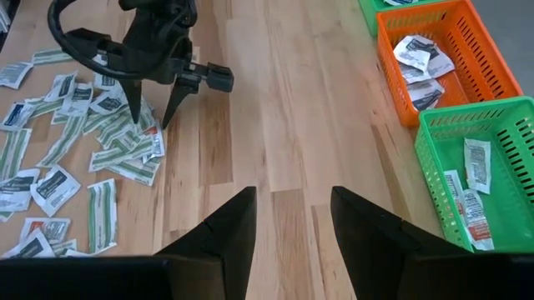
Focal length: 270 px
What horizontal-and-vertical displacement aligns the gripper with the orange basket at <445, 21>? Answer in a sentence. The in-plane displacement between the gripper axis and the orange basket at <445, 21> amounts to 8.5 inches to the right and 3.6 inches up.
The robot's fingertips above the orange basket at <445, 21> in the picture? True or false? False.
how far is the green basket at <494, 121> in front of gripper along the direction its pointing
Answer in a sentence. The approach-axis offset between the TCP and the green basket at <494, 121> is 7.5 inches.
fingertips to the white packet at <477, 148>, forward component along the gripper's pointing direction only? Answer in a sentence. The white packet at <477, 148> lies ahead of the gripper tips, along the gripper axis, by 7.4 inches.
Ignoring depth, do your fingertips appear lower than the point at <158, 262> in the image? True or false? False.
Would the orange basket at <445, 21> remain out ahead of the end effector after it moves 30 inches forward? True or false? false
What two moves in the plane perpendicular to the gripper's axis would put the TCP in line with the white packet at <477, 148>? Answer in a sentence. The alignment correction needed for the white packet at <477, 148> in the gripper's frame is 8.7 inches to the right and 1.9 inches down.
